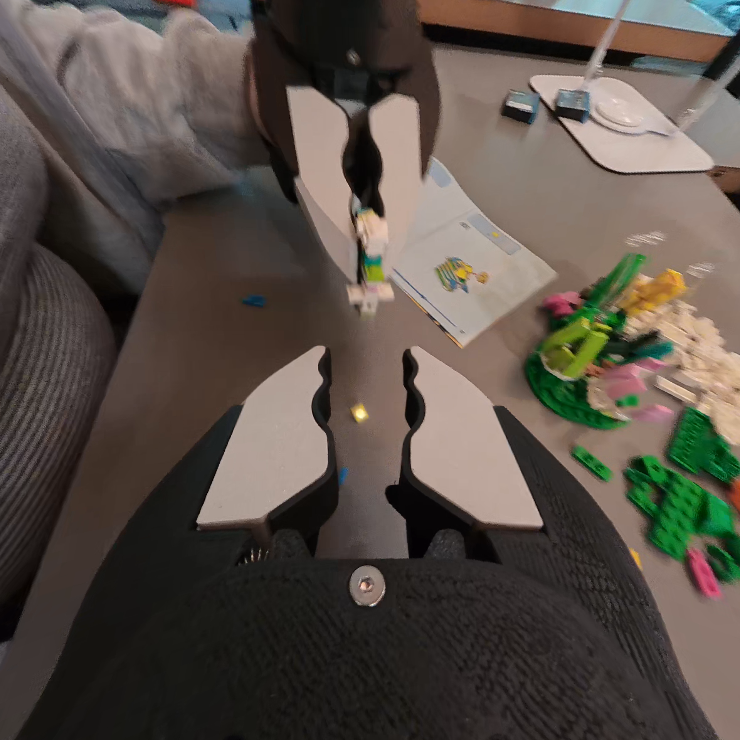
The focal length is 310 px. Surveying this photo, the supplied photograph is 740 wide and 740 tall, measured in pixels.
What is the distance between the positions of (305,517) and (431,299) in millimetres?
205

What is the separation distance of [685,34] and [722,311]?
1.773ft

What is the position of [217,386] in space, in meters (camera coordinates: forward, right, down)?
(0.194, -0.095, 0.010)

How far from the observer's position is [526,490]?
6.9 cm

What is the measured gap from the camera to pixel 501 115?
0.39 m

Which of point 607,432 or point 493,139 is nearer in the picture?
point 607,432

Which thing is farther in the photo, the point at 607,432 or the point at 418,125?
the point at 607,432

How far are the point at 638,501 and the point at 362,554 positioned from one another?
16.7cm

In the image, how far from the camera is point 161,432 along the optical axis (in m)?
0.18

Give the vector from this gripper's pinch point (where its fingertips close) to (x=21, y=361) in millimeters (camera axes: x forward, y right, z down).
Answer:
(14, -178, 4)

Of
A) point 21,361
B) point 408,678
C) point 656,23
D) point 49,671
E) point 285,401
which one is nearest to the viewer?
point 408,678

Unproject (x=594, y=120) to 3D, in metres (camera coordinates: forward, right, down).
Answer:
(0.399, 0.288, -0.321)

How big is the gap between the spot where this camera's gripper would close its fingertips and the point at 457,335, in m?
0.11

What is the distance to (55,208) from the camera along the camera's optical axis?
226mm

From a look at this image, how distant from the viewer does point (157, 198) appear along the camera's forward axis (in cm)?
25.8

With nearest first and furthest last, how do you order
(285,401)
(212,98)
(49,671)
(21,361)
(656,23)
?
(285,401)
(49,671)
(21,361)
(212,98)
(656,23)

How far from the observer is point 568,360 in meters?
0.19

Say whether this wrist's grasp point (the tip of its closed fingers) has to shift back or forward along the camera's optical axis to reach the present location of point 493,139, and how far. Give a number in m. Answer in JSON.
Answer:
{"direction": "forward", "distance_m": 0.217}

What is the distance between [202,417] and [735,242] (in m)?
0.52

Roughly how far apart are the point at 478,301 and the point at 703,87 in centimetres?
64.8

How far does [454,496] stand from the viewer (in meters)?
0.07

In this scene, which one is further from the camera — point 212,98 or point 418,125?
point 212,98

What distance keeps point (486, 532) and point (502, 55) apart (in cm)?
68.3

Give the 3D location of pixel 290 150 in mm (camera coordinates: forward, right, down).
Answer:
(144, -37, -102)

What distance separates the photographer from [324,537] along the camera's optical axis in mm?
163

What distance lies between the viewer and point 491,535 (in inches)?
2.42

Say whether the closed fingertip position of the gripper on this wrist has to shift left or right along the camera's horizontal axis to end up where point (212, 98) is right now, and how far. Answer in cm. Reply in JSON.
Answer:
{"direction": "left", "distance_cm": 10.2}
